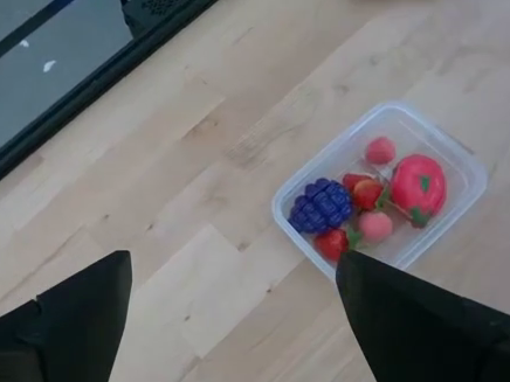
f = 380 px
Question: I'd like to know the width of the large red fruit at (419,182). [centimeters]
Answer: 5.4

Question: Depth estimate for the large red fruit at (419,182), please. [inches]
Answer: 13.4

